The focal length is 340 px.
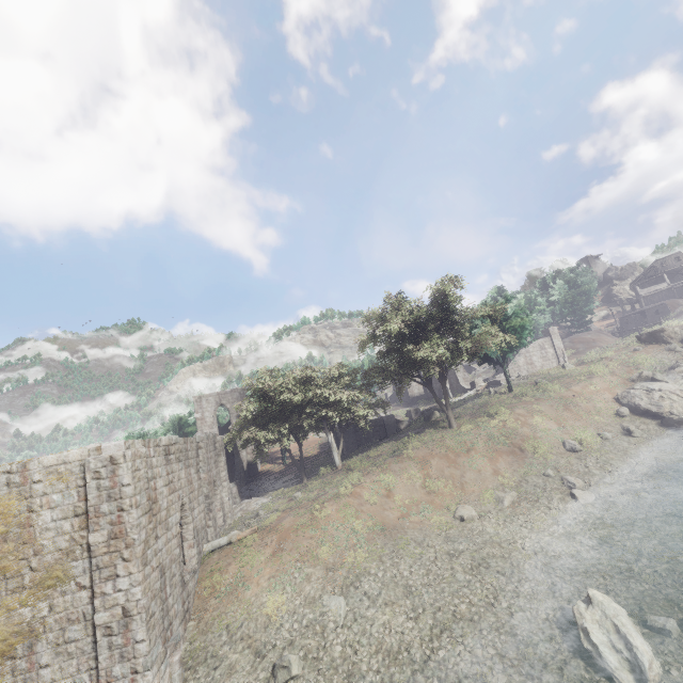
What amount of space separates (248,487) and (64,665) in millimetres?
25015

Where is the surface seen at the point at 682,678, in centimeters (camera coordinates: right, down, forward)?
(895, 884, 897)

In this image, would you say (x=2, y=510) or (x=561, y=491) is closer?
(x=2, y=510)

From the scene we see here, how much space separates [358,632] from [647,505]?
1553 centimetres

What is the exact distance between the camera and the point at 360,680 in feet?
34.7

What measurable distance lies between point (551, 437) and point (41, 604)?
27.7 meters

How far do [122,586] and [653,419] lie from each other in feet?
109

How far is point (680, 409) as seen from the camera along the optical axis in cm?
2455

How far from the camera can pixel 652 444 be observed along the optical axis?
22562 millimetres

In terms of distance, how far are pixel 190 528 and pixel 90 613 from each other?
6233 mm

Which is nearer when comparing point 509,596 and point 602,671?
point 602,671

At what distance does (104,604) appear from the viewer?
32.6 ft

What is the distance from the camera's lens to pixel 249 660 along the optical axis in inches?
470

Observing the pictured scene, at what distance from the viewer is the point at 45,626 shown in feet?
32.2

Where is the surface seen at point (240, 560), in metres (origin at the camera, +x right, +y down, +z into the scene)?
(-4.78, 10.40, 16.19)

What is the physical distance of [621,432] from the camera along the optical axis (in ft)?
80.2

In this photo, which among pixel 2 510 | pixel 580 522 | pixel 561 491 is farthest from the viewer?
pixel 561 491

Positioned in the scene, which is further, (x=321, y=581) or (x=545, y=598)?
(x=321, y=581)

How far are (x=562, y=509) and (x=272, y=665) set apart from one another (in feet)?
50.2

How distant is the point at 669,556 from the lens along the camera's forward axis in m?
13.5

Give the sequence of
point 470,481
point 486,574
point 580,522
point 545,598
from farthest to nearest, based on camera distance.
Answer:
point 470,481 → point 580,522 → point 486,574 → point 545,598

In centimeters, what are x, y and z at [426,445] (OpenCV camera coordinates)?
(593, 727, 2388)

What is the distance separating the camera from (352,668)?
11.0 m
